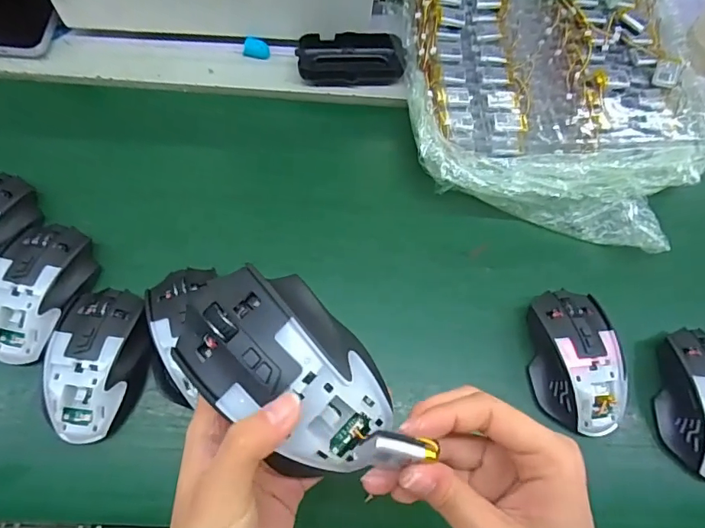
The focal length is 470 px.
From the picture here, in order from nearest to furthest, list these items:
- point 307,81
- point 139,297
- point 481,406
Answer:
point 481,406
point 139,297
point 307,81

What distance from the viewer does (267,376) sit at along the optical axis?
205 mm

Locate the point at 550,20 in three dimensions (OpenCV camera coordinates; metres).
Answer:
(0.210, -0.259, 0.508)

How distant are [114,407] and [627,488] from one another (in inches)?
16.68

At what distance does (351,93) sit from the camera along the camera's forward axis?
0.500 meters

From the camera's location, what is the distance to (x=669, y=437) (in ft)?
1.275

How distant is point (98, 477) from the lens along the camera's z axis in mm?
387

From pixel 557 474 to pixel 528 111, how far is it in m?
0.362

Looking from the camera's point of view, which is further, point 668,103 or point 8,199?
point 668,103

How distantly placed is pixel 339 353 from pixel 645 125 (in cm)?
40.5

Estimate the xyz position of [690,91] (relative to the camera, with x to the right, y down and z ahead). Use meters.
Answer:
(0.344, -0.175, 0.490)

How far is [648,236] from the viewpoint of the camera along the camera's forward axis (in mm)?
441

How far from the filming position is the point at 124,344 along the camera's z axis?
0.355m

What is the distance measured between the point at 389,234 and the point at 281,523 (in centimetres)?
28.0

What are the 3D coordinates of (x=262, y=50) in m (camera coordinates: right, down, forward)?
(-0.096, -0.226, 0.496)

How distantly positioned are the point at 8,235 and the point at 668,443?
1.876 feet

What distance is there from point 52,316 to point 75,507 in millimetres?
157

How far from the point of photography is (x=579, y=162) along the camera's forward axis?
43.7 cm

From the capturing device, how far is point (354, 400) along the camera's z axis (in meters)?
0.216

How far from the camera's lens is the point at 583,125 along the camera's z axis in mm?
454

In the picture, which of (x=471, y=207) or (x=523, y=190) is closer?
(x=523, y=190)

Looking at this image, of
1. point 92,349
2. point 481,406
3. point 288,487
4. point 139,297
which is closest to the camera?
point 481,406

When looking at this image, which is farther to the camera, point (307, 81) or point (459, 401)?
point (307, 81)
